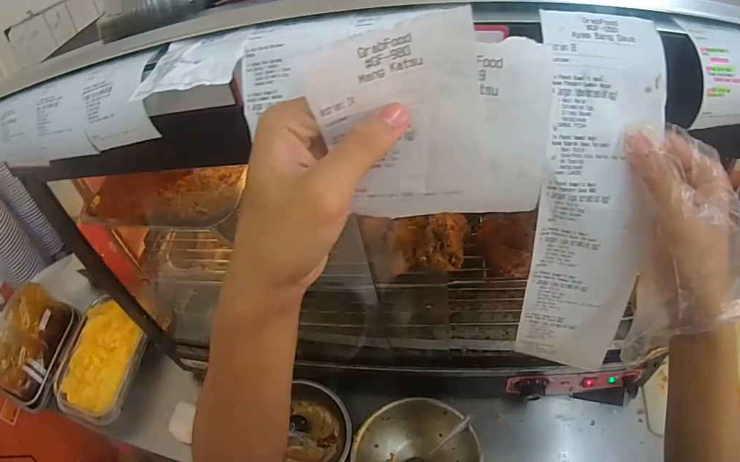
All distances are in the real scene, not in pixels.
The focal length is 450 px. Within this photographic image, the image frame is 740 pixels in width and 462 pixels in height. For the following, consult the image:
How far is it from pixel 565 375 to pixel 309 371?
42.7cm

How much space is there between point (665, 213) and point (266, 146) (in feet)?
0.711

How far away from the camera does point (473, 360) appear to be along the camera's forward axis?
2.122 feet

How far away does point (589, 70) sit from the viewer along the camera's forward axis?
0.730 feet

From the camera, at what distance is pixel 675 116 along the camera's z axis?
24.5 cm

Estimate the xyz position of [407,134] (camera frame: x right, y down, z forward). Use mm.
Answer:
(18, -47, 215)

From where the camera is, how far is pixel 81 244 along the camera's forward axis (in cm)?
53.3

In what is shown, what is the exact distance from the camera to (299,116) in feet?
0.643

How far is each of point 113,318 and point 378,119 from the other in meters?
0.918

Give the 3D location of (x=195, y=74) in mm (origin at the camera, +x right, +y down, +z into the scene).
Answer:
(-117, -103, 265)

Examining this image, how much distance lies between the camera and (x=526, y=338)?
0.340 metres

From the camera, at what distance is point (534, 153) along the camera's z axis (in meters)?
0.200

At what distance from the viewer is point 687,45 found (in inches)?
8.82

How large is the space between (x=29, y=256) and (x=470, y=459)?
3.960ft

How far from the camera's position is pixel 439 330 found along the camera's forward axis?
677mm

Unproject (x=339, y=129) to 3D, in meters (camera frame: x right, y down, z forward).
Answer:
(-0.015, -0.048, 0.206)
